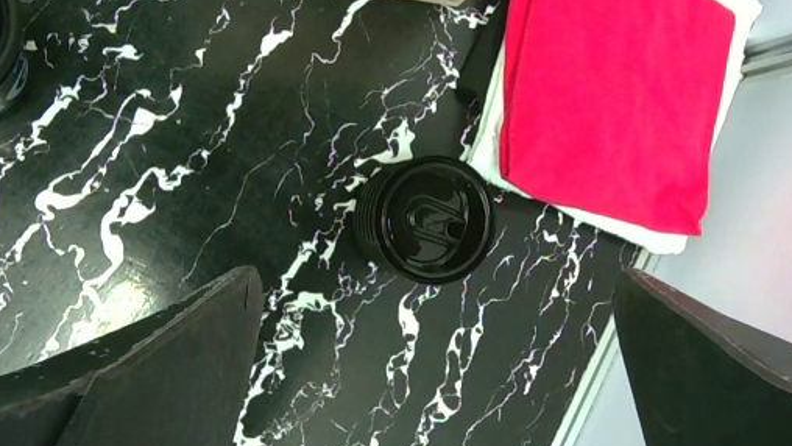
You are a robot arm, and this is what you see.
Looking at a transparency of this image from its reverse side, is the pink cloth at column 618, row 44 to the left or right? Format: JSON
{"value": "left"}

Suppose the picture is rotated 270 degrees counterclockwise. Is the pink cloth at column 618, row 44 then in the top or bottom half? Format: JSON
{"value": "bottom"}

